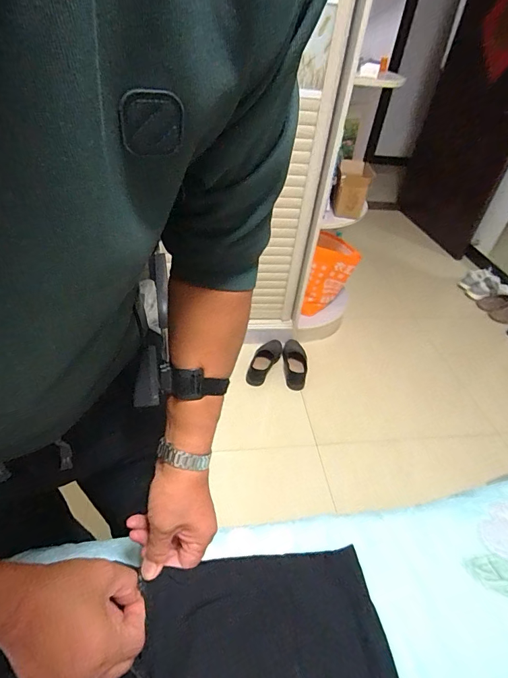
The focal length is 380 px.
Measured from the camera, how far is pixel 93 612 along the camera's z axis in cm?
34.4

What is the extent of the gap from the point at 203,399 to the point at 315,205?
1236 mm

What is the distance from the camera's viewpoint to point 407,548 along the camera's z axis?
23.07 inches

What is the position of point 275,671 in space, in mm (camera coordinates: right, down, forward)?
(25, 394, 448)

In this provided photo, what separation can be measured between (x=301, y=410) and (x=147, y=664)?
117.5 centimetres

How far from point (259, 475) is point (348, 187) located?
1240mm

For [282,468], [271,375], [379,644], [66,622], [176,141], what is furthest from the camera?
[271,375]

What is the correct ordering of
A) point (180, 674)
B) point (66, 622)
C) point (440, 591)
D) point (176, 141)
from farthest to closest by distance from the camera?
1. point (440, 591)
2. point (180, 674)
3. point (66, 622)
4. point (176, 141)

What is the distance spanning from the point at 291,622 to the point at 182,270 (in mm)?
465

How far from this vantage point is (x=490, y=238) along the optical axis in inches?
96.21

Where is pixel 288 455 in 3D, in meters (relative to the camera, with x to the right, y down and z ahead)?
(0.129, 0.442, 1.430)

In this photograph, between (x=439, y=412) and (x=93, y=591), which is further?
(x=439, y=412)

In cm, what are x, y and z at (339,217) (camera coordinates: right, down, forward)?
(36.5, -52.1, 161.9)

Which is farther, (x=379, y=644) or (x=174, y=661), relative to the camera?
(x=379, y=644)

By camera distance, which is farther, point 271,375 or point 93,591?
point 271,375

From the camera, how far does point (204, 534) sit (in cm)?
44.1

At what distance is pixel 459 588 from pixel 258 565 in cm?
28.5

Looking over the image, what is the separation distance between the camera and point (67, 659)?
321mm

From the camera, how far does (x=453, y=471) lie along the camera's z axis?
1.430m

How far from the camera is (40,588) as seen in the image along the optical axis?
33.2 centimetres

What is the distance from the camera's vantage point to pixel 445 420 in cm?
174.4

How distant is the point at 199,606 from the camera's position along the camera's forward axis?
476 mm
